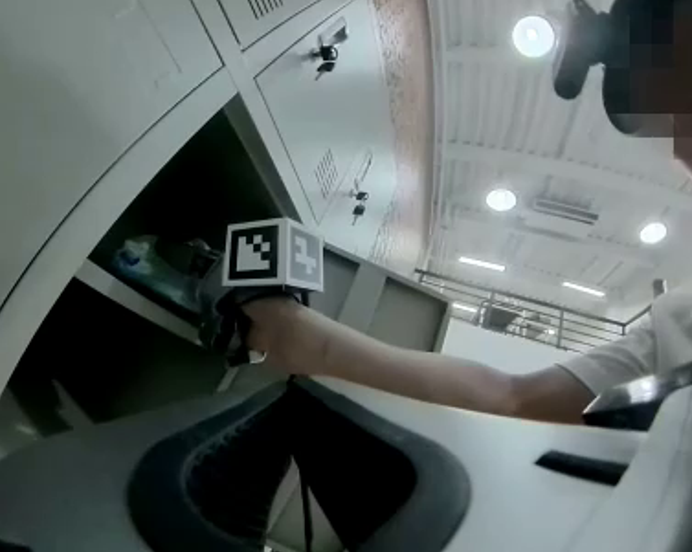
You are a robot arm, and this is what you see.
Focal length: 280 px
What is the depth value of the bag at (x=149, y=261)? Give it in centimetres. 31.5 centimetres
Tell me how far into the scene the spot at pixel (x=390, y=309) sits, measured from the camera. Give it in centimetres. 44.0 centimetres
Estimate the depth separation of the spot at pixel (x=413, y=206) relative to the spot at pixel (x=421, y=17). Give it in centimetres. 143.6 centimetres
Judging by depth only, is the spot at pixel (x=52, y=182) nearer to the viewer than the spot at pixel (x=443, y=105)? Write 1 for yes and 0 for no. 1
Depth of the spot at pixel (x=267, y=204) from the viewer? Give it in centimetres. 39.2 centimetres
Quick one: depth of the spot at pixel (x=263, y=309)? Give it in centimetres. 25.5 centimetres
